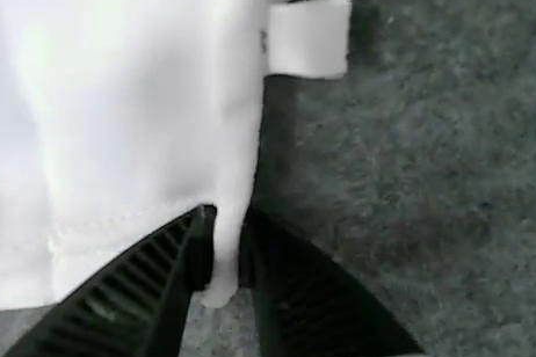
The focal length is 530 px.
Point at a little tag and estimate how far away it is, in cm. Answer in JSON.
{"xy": [309, 36], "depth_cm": 11.1}
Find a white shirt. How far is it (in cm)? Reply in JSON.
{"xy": [53, 36], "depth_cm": 11.3}
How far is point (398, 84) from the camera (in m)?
0.126
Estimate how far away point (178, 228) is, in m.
0.121
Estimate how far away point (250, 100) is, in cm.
11.7
